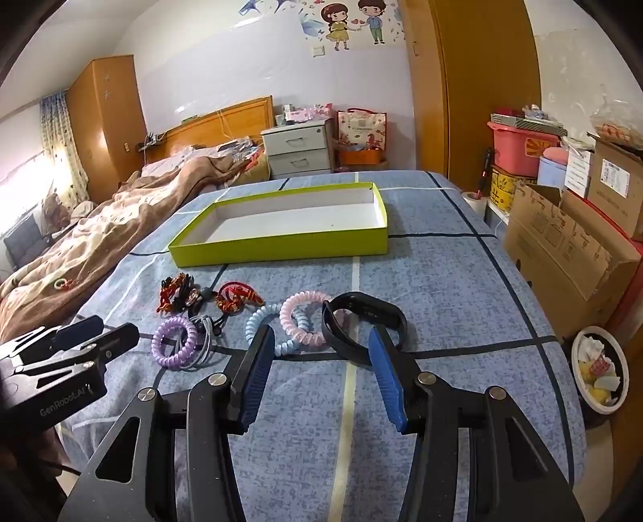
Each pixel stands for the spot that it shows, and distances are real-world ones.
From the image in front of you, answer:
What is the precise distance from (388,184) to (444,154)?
78.8 cm

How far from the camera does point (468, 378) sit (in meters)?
0.133

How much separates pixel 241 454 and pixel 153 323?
176 mm

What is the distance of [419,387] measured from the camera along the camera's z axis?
7.1 centimetres

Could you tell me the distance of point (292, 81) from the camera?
145.7 cm

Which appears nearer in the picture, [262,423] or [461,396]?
[461,396]

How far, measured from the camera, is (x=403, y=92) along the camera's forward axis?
137.9 centimetres

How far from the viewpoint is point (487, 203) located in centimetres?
93.5

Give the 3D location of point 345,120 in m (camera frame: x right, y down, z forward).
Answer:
(0.176, -1.033, 1.480)

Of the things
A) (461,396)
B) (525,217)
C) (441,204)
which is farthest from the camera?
(525,217)

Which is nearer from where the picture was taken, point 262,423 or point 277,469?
point 277,469

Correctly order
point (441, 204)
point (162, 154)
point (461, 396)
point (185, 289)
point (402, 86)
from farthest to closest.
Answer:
point (162, 154), point (402, 86), point (441, 204), point (185, 289), point (461, 396)

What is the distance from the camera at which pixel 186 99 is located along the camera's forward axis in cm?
159.2

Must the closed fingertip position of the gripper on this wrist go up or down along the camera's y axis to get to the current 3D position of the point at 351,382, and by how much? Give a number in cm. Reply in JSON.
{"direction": "down", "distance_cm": 3.7}

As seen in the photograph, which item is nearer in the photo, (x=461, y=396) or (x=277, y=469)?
(x=461, y=396)

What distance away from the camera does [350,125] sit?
4.894 ft

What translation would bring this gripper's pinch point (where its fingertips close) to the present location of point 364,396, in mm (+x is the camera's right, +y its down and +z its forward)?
(27, 43, 10)

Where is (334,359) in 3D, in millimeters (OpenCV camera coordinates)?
(10, 63, 166)

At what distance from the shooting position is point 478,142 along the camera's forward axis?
2.763 feet

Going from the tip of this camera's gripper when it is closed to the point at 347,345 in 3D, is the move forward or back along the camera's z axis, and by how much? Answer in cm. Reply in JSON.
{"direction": "forward", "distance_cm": 2.6}

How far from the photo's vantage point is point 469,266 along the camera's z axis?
0.221 meters

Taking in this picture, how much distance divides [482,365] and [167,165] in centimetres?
222.8

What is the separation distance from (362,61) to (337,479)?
202.8 cm

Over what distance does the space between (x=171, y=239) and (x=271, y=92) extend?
1.745 meters

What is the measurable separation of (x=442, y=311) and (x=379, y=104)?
182.1cm

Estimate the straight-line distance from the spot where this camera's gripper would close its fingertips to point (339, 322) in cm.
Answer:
6.4

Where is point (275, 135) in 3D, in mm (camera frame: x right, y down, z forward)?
(-268, -803, 1309)
